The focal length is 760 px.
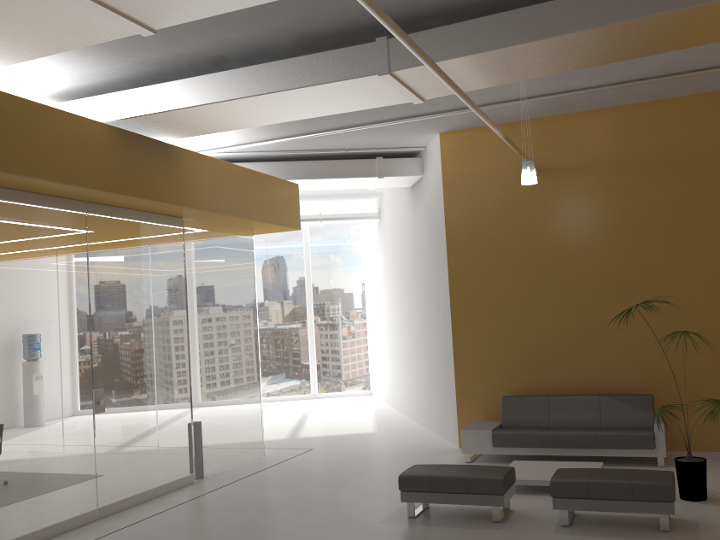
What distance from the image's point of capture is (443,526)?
678 centimetres

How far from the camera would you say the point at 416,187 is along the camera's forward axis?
12611 millimetres

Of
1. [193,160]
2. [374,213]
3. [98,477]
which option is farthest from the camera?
[374,213]

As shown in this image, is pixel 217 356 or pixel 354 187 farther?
pixel 354 187

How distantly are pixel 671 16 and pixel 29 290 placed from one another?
603 centimetres

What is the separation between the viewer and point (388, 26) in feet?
16.0

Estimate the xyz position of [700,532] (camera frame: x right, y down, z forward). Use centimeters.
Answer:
(279, 215, 621)

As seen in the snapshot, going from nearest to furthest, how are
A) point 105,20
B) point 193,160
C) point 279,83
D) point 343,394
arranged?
point 105,20 → point 279,83 → point 193,160 → point 343,394

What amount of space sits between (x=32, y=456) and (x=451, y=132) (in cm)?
692

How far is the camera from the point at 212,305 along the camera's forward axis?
391 inches

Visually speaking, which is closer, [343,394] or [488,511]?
[488,511]

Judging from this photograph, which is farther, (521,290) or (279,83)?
(521,290)

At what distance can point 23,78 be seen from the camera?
759cm

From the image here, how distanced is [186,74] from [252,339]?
4.28 meters

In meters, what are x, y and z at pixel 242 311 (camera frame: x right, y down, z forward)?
(-1.66, 0.58, 10.62)

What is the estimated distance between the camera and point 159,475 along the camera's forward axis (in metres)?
8.66

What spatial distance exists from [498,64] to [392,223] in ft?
27.4

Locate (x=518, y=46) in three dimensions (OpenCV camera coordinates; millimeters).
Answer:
(1293, -1819, 6209)

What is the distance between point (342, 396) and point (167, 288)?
394 inches

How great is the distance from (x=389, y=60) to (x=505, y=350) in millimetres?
5184

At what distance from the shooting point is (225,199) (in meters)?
9.52

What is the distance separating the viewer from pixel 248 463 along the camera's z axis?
10.4 m

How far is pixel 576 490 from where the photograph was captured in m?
6.51
